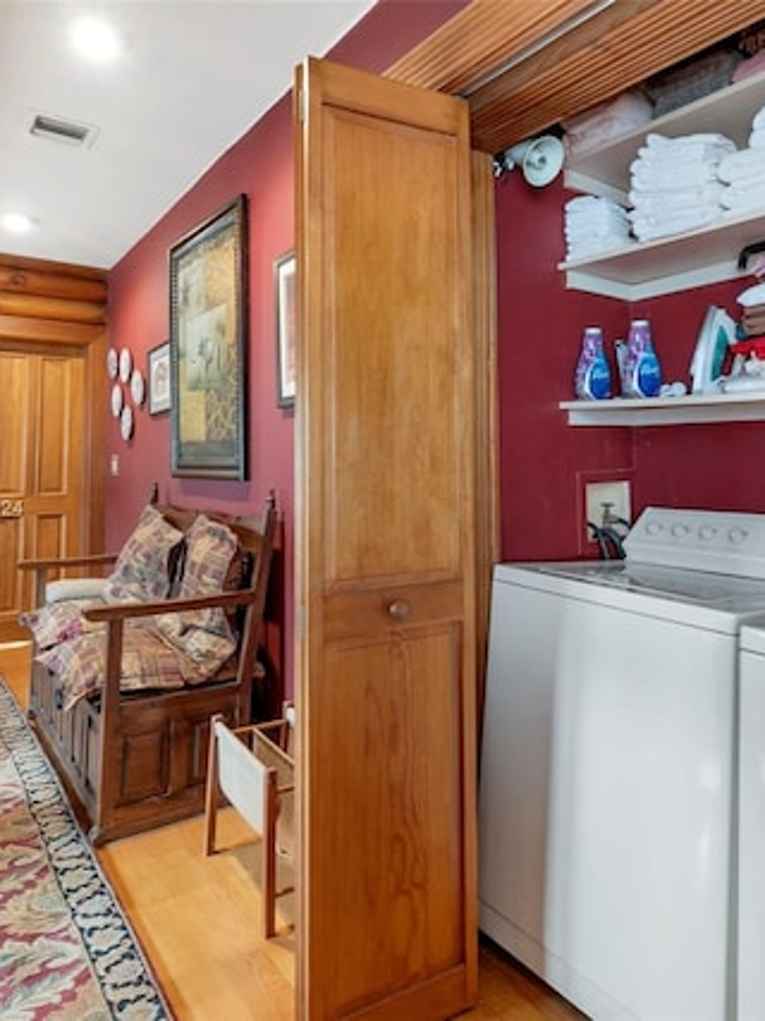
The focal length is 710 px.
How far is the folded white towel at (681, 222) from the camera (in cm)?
176.1
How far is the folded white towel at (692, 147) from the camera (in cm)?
170.8
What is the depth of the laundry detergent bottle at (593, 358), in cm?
195.6
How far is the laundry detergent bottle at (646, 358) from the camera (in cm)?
191.6
